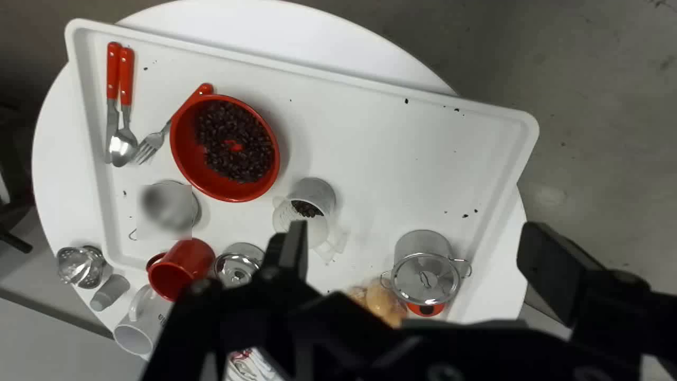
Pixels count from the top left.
closer one? the bowl at pixel [212, 184] / pixel [488, 110]
(1) the bowl at pixel [212, 184] (2) pixel [488, 110]
Answer: 2
is pixel [578, 165] behind the tray at pixel [359, 132] depth-wise
(1) No (2) Yes
Answer: 2
Pixel [23, 40] closer than 76 cm to the lens?
(1) Yes (2) No
Answer: 2
I'm wondering how far pixel [453, 175] is from the bowl at pixel [212, 184].
(1) 76.5 cm (2) 36.6 cm (3) 159.8 cm
Answer: 2
In the actual world, pixel [336, 104] is how far from pixel [488, 110]?
(1) 20.2 cm (2) 85.6 cm (3) 41.6 cm
Answer: 1
Estimate how far from the lens pixel [453, 175] is.
(1) 119.8 cm (2) 56.4 cm
Answer: 2
